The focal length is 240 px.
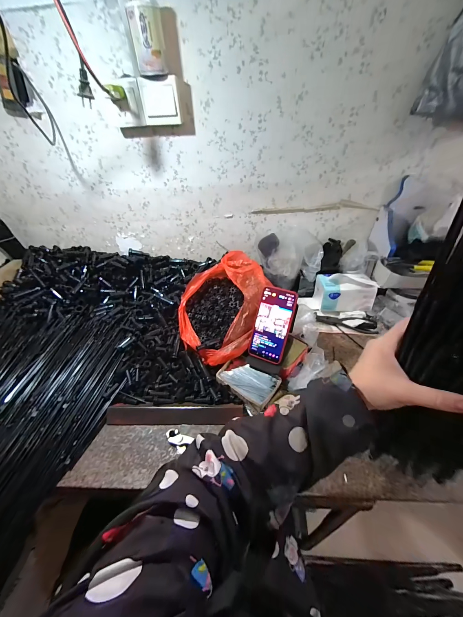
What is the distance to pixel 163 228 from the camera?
0.806 meters

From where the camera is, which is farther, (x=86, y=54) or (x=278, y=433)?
(x=86, y=54)

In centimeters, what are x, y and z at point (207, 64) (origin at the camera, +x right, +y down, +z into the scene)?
(-5.3, -54.1, 53.6)

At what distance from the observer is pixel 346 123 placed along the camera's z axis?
1.999 feet

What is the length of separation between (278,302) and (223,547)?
1.288ft

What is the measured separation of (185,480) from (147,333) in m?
0.432

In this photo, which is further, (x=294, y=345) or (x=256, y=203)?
(x=256, y=203)

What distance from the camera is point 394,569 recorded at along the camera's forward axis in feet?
2.867

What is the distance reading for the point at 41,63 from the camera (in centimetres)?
53.6

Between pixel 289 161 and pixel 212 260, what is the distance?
38.3cm

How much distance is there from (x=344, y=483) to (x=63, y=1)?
1.038 metres

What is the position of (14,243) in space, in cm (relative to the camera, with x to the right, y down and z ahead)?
(-76.2, -22.7, 84.9)

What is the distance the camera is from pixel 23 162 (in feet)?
2.204

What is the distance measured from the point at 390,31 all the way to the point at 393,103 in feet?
0.420

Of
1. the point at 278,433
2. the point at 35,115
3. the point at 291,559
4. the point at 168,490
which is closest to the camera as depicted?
the point at 168,490

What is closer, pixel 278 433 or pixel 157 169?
pixel 278 433

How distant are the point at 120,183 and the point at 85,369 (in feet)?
1.756

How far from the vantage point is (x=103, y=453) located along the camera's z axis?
19.01 inches

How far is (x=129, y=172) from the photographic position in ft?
2.253

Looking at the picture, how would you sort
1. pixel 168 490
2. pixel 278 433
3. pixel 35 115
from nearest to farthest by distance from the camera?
1. pixel 168 490
2. pixel 278 433
3. pixel 35 115

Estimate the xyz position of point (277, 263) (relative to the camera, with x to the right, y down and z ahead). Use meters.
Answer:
(0.138, -0.136, 0.721)

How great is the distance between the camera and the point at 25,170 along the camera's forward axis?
0.694 metres

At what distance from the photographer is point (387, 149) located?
25.13 inches
